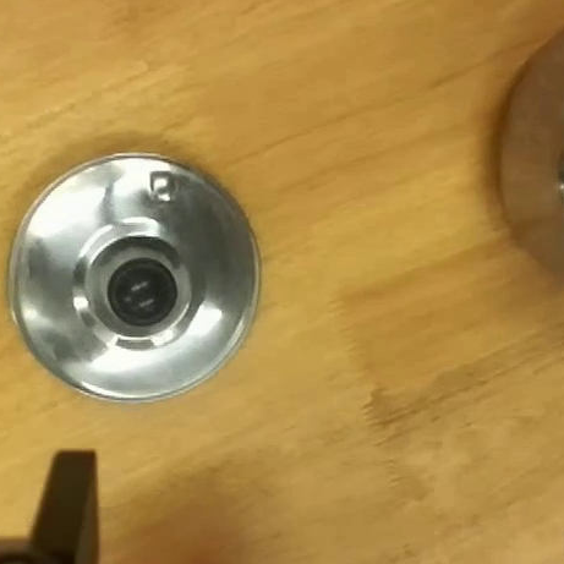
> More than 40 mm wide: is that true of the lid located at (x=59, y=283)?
yes
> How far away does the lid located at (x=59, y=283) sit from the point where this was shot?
330 mm
